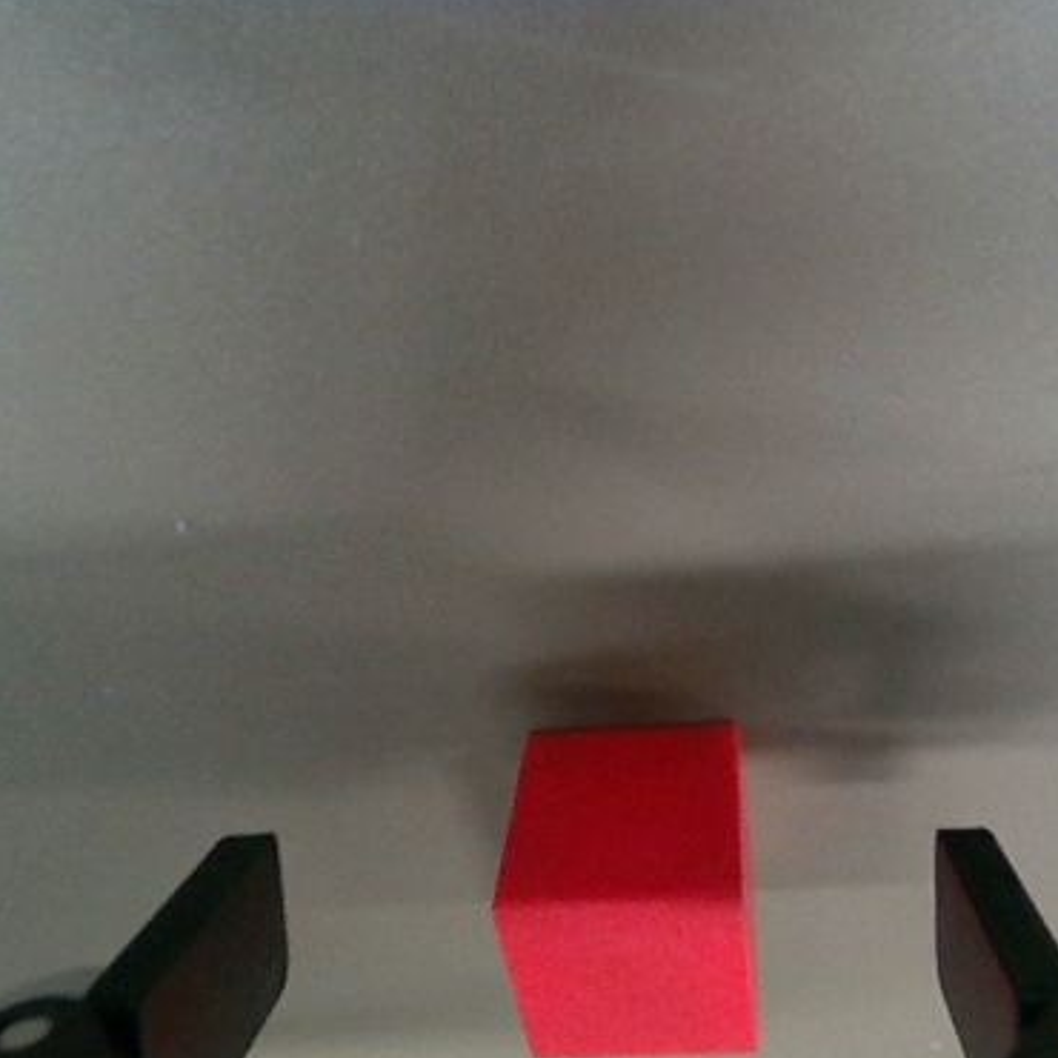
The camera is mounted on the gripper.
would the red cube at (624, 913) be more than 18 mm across Yes.
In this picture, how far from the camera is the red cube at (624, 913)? About 6.0 in.
